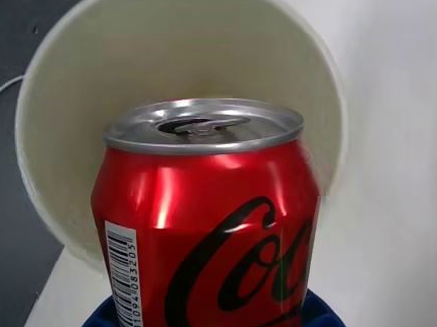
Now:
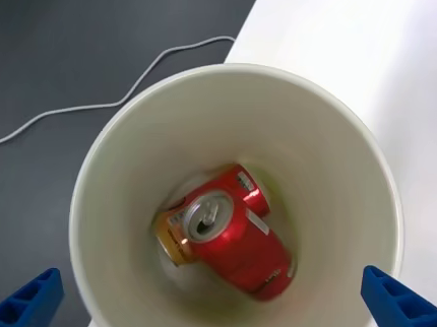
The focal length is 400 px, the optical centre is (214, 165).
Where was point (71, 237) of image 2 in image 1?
[14, 137]
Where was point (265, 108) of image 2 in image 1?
[218, 23]
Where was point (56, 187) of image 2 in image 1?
hidden
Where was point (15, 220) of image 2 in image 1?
out of view
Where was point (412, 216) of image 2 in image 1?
[375, 154]
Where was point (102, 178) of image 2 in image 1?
[48, 85]
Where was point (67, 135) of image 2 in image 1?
hidden
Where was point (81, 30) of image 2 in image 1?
out of view
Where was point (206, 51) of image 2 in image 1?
hidden
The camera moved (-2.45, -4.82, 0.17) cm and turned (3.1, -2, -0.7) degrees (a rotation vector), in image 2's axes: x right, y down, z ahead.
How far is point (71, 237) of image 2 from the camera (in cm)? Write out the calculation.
Same point in image 1: (14, 137)
Lens distortion: small
Corrected for the turn = (14, 137) rotated by (-3.1, 2, 0.7) degrees = (32, 157)
Shift in y = 157 - 237 = -80 px
Pixels from centre = 157 - 165 = -8 px
Depth = (focal length * move down - pixels from centre * move ahead) / shift = (400 * (-4.82) - (-8) * 0.17) / (-80) = (-1928 - (-1.36)) / (-80) = -1926.64 / (-80) = 24.1 cm
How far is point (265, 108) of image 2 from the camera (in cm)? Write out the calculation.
Same point in image 1: (218, 23)
Lens distortion: small
Corrected for the turn = (218, 23) rotated by (-3.1, 2, 0.7) degrees = (233, 47)
Shift in y = 47 - 108 = -61 px
Pixels from centre = 47 - 165 = -118 px
Depth = (focal length * move down - pixels from centre * move ahead) / shift = (400 * (-4.82) - (-118) * 0.17) / (-61) = (-1928 - (-20.06)) / (-61) = -1907.94 / (-61) = 31.3 cm
